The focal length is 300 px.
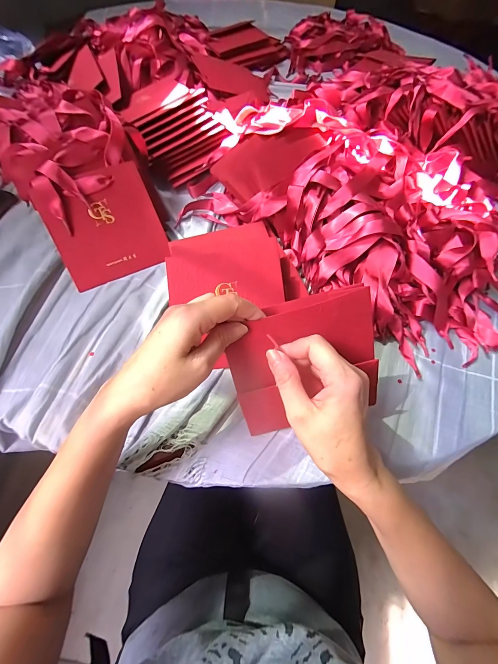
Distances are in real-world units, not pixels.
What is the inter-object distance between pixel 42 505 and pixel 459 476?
4.140 feet

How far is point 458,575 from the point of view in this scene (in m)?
0.257

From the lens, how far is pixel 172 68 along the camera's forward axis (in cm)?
59.4

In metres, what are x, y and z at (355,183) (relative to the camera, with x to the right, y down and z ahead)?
(0.146, -0.204, 0.404)

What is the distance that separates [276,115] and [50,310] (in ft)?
1.453

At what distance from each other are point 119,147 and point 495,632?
648 mm

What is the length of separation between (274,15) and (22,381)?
1.250 m

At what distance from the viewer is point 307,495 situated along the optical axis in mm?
517

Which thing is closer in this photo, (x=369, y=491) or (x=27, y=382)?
(x=369, y=491)

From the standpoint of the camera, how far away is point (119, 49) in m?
0.569

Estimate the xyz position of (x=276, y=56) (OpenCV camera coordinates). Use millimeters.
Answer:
(69, -684, 733)

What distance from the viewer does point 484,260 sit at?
0.384m

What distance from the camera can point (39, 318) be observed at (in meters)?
0.377

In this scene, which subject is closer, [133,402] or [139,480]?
[133,402]

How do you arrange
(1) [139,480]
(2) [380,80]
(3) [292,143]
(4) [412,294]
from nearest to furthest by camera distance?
(4) [412,294], (3) [292,143], (2) [380,80], (1) [139,480]

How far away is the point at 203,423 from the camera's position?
1.058 feet

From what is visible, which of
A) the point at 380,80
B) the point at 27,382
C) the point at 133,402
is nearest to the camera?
the point at 133,402

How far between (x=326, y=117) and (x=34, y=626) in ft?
2.178

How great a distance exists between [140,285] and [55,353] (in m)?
0.134

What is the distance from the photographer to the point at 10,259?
1.380ft

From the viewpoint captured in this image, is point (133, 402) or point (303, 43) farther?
point (303, 43)

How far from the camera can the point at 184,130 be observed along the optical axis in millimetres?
488

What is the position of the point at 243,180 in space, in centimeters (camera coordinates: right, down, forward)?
(-0.8, -22.6, 44.2)
